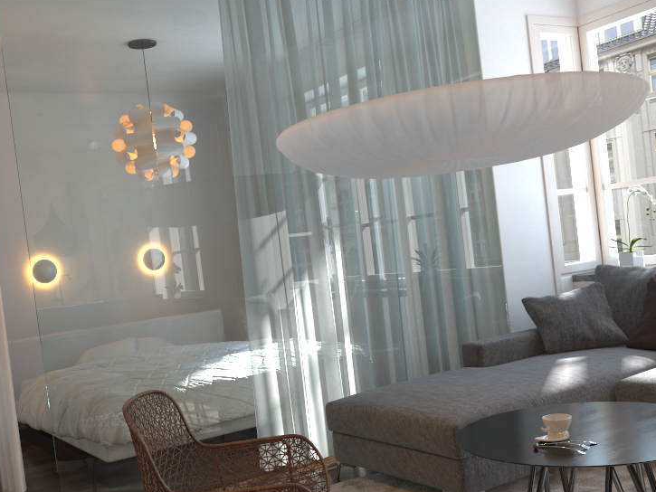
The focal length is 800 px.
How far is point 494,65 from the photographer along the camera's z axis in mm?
5134

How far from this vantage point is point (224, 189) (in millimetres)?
4019

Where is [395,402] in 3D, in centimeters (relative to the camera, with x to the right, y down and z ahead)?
(31, 73, 370)

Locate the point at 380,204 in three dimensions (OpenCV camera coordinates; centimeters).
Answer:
(30, -23, 456)

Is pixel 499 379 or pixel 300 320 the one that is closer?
pixel 499 379

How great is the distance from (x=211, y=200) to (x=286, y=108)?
2.22ft

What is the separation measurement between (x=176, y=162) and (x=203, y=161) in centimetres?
14

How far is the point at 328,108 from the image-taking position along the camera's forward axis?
14.4 feet

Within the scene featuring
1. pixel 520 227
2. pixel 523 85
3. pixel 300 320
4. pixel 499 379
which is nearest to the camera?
pixel 523 85

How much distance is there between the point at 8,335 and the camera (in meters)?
6.49

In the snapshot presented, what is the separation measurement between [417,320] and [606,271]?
120 centimetres

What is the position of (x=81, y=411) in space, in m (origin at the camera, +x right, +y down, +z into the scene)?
(-1.11, 0.75, 3.53)

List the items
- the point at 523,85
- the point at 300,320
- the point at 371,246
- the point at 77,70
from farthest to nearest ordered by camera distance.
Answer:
the point at 371,246
the point at 300,320
the point at 77,70
the point at 523,85

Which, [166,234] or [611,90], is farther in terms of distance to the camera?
[166,234]

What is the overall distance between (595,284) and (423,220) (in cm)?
109

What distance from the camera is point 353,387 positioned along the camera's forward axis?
4.37 metres

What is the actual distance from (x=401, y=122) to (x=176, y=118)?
1564 mm

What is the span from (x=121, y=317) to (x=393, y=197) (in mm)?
1737

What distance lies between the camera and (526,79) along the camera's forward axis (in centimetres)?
261

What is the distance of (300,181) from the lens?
427 cm

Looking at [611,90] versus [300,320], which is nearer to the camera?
[611,90]

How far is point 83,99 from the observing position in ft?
12.0

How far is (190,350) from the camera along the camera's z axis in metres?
3.85
